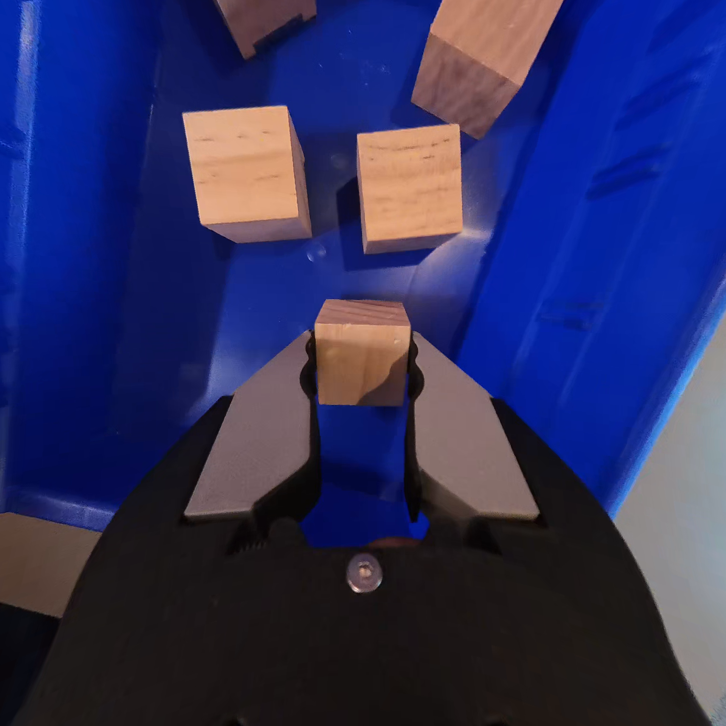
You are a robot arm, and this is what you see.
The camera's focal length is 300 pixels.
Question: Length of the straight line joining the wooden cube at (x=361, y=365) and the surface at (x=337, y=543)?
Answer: 9.2 centimeters

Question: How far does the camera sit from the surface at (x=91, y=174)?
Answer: 12.7 centimeters

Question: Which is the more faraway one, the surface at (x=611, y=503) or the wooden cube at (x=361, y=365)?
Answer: the wooden cube at (x=361, y=365)

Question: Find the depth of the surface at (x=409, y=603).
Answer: 4.6 centimeters

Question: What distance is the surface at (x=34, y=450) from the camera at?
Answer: 13.7 centimeters

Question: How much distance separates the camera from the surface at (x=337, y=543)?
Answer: 15.1 centimeters

